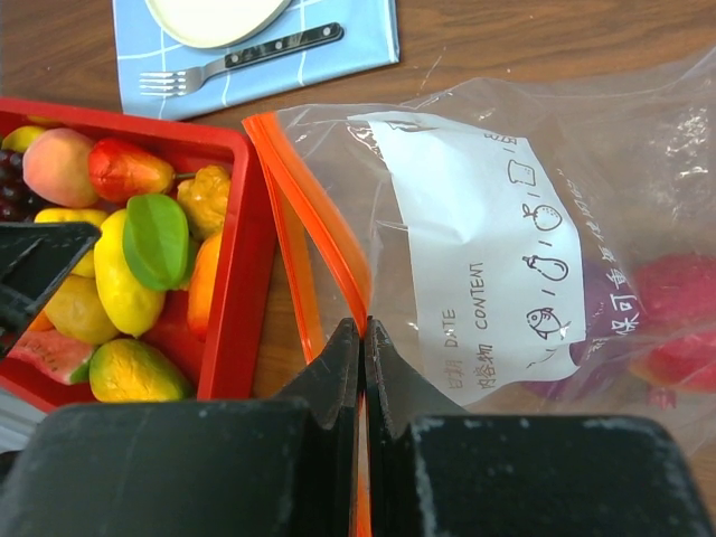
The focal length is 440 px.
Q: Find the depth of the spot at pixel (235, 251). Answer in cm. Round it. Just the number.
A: 32
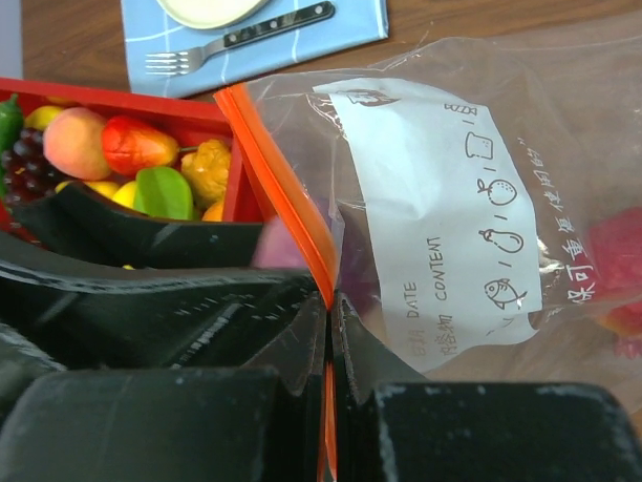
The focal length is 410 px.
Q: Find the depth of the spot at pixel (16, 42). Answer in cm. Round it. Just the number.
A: 60
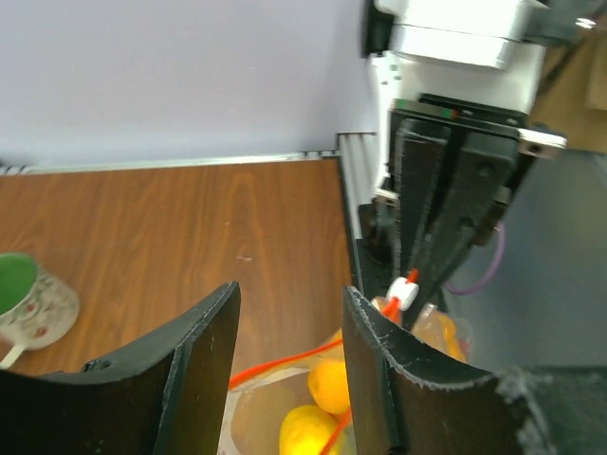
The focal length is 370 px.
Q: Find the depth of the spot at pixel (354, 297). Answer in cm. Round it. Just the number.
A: 12
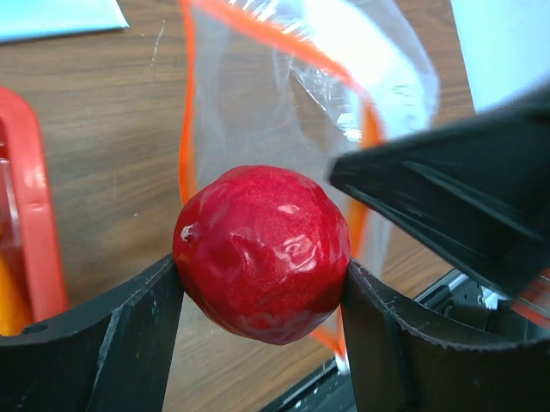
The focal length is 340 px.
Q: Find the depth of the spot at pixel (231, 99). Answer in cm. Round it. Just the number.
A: 31
